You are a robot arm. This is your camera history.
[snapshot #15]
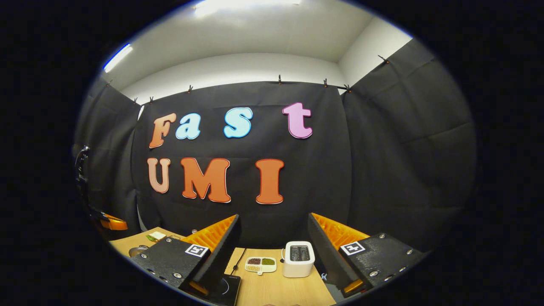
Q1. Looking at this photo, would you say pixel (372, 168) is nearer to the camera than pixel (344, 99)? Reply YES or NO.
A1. YES

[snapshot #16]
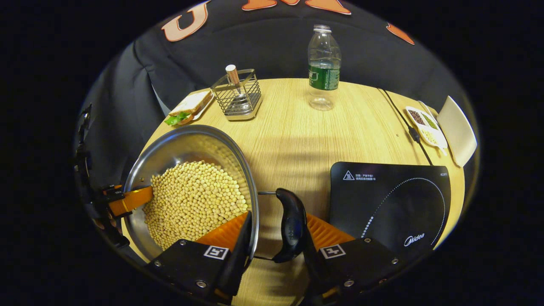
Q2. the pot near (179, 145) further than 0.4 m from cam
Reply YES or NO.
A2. NO

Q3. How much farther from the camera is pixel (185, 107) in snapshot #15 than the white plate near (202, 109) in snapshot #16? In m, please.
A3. 0.692

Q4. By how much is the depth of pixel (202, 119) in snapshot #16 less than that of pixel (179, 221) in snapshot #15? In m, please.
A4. 0.448

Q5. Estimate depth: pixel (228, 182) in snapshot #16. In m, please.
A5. 0.196

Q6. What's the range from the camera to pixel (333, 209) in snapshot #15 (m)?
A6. 0.924

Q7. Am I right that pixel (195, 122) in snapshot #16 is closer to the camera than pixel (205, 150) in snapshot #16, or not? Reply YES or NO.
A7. NO

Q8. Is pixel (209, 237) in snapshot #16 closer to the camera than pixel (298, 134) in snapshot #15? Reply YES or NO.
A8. YES

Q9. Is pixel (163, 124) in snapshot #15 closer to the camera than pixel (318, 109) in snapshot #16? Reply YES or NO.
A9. NO

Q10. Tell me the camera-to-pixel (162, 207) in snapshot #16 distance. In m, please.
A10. 0.180

